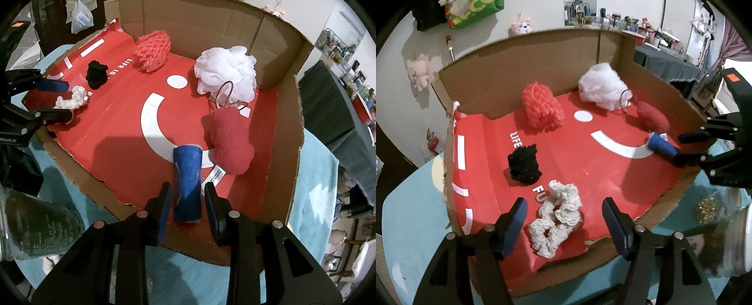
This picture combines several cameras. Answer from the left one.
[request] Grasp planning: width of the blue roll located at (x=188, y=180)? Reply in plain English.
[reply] The physical width of the blue roll located at (x=188, y=180) comes out to 2.4 cm.
